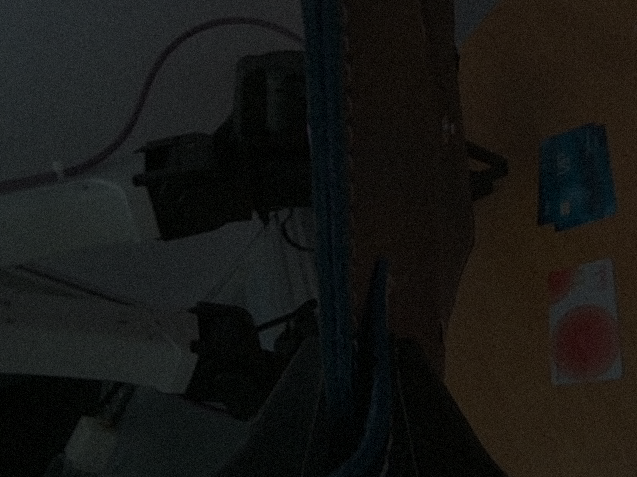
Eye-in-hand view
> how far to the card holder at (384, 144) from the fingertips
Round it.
4 cm
